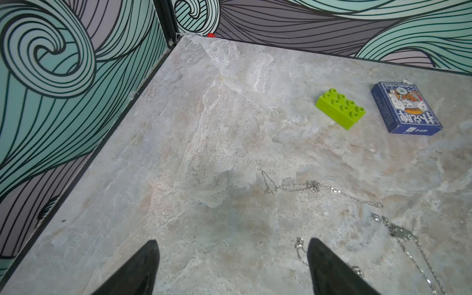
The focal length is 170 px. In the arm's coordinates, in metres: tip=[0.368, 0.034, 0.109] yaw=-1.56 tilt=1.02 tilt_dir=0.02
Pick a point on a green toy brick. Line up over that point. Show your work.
Green toy brick: pixel (340, 108)
Where the gripper would land: (234, 251)
Error right in the picture ~ 0.166 m
Error up in the picture ~ 0.176 m
Picture right, in the arm's axes = (cos(yaw), sin(yaw)) = (cos(-1.56), sin(-1.56)) = (0.011, -1.000)
Picture up, in the arm's axes = (-sin(yaw), cos(yaw)) = (1.000, 0.011)
Move = error right * picture right + error up * picture up = 0.166 * (0.011, -1.000) + 0.176 * (1.000, 0.011) = (0.178, -0.164) m
Goal = tip + move = (0.368, 0.034) + (0.178, -0.164) = (0.546, -0.130) m
Length of the move = sqrt(0.178**2 + (-0.164)**2) = 0.242 m
Lined up before moving (within 0.02 m)? 0.242 >= 0.02, so no
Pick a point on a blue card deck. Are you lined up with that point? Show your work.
Blue card deck: pixel (406, 108)
Where the gripper would land: (234, 251)
Error right in the picture ~ 0.265 m
Error up in the picture ~ 0.174 m
Picture right, in the arm's axes = (cos(yaw), sin(yaw)) = (cos(-1.56), sin(-1.56)) = (0.011, -1.000)
Picture up, in the arm's axes = (-sin(yaw), cos(yaw)) = (1.000, 0.011)
Move = error right * picture right + error up * picture up = 0.265 * (0.011, -1.000) + 0.174 * (1.000, 0.011) = (0.177, -0.263) m
Goal = tip + move = (0.368, 0.034) + (0.177, -0.263) = (0.545, -0.229) m
Length of the move = sqrt(0.177**2 + (-0.263)**2) = 0.317 m
Lined up (within 0.02 m)? 0.317 >= 0.02, so no
